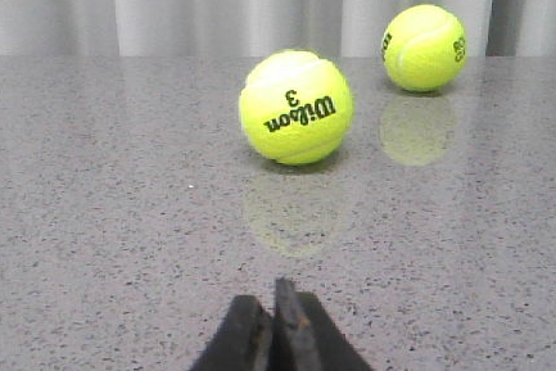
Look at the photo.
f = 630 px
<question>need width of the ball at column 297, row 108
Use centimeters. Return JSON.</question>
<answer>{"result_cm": 6.4}</answer>
